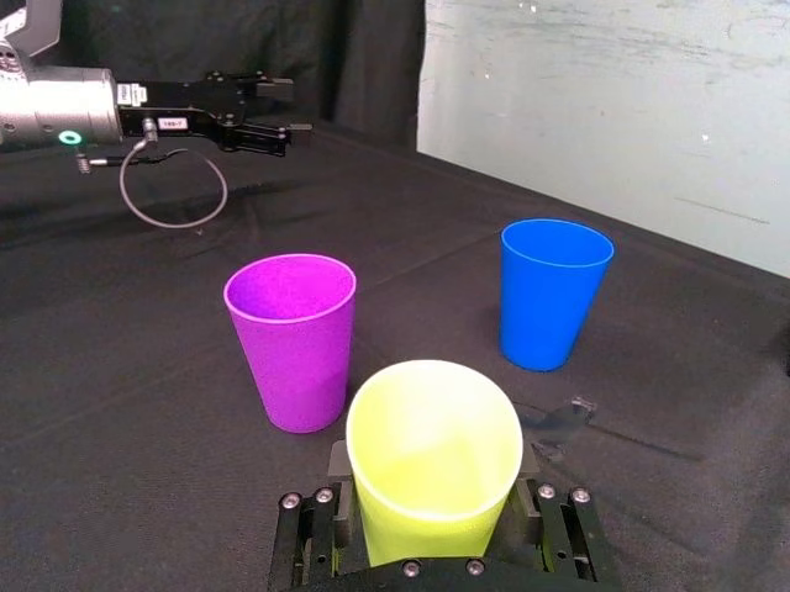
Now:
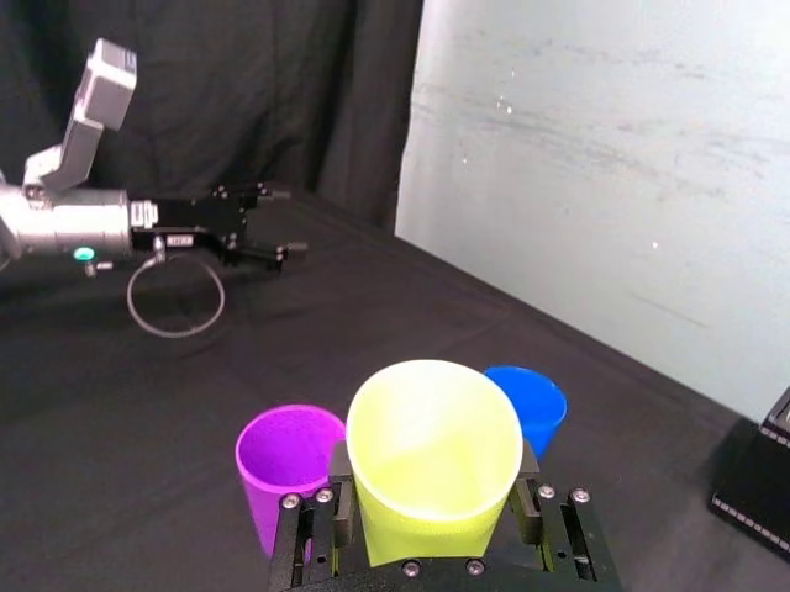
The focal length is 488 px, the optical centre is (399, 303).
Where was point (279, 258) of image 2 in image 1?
[281, 137]
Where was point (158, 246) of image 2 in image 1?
[148, 126]
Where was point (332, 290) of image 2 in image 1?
[348, 196]
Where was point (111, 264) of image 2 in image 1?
[106, 160]
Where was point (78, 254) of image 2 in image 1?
[63, 137]
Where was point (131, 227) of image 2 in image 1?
[117, 106]
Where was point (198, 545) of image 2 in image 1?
[199, 418]
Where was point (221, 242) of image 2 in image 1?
[216, 120]
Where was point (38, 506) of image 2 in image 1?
[32, 385]
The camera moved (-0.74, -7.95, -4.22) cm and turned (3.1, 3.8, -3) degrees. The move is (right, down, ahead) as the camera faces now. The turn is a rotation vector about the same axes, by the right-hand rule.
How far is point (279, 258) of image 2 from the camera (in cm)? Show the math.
Same point in image 1: (281, 137)
Lens distortion: small
With the camera's turn undone = (281, 137) rotated by (-3.1, -3.8, 3) degrees = (257, 157)
Shift in y = 157 - 258 = -101 px
Pixels from centre = 157 - 303 = -146 px
Depth = (focal length * move down - pixels from centre * move ahead) / shift = (488 * (-7.95) - (-146) * (-4.22)) / (-101) = (-3879.6 - 616.12) / (-101) = -4495.72 / (-101) = 44.5 cm
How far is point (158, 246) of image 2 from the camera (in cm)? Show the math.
Same point in image 1: (148, 126)
Lens distortion: small
With the camera's turn undone = (148, 126) rotated by (-3.1, -3.8, 3) degrees = (120, 136)
Shift in y = 136 - 246 = -110 px
Pixels from centre = 136 - 303 = -167 px
Depth = (focal length * move down - pixels from centre * move ahead) / shift = (488 * (-7.95) - (-167) * (-4.22)) / (-110) = (-3879.6 - 704.74) / (-110) = -4584.34 / (-110) = 41.7 cm
